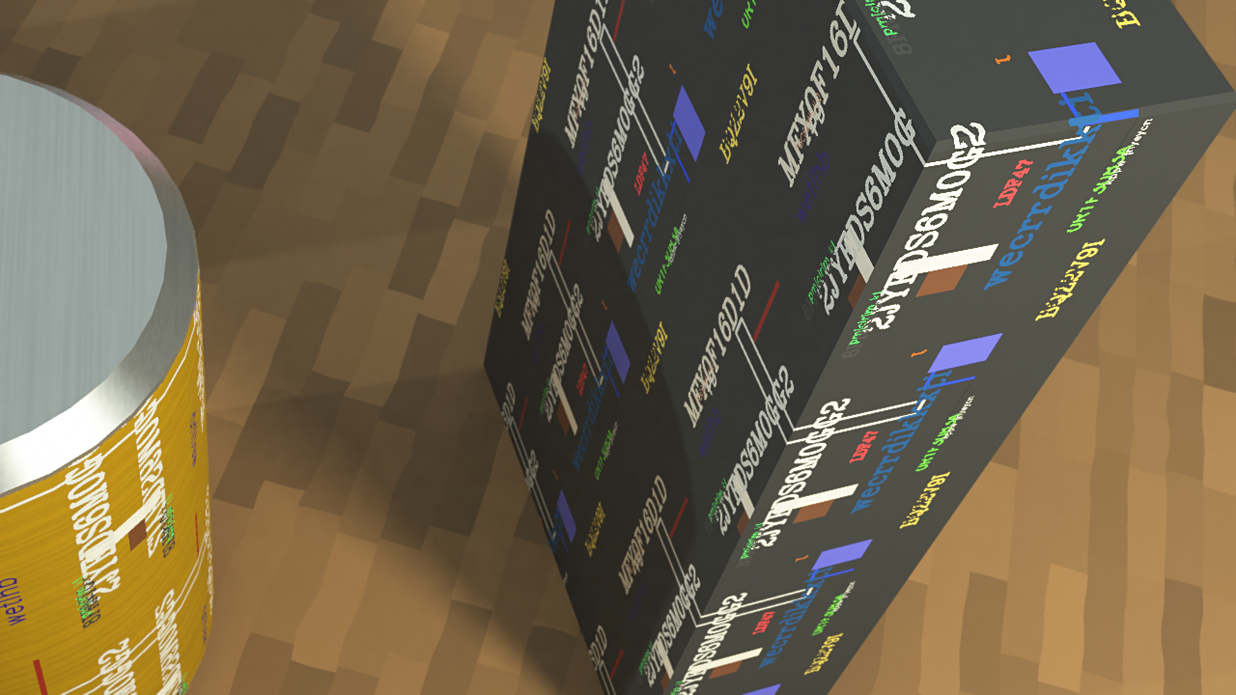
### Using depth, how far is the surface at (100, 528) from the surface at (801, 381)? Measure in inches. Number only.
3.8

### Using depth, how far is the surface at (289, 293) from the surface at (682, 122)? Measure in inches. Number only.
5.9

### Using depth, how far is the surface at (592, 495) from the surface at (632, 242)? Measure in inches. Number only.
2.4

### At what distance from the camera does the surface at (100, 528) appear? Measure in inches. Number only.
8.9

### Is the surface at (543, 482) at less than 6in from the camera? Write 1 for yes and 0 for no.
0

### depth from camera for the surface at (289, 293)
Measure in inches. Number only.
14.1

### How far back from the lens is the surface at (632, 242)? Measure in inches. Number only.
10.1

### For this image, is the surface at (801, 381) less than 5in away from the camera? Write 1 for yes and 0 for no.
0

